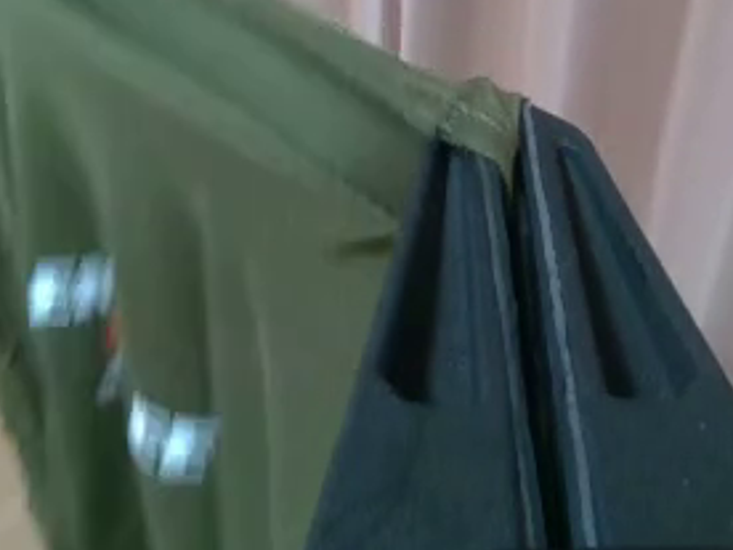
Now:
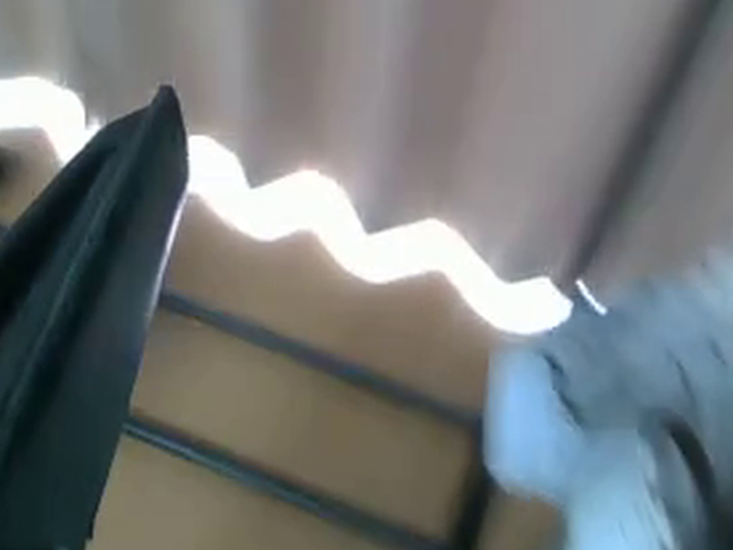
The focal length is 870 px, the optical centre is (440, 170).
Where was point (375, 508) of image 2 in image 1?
out of view
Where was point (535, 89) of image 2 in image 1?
out of view
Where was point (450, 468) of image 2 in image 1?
out of view
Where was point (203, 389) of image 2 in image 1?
out of view
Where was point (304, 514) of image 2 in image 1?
out of view
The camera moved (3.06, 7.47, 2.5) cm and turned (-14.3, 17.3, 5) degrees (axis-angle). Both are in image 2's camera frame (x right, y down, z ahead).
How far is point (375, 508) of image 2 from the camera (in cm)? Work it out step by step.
In image 1: out of view, so can't triangulate
Depth by eye ≈ 88.2 cm
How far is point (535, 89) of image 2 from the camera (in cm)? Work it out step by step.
In image 1: out of view, so can't triangulate
Depth by eye ≈ 94.0 cm
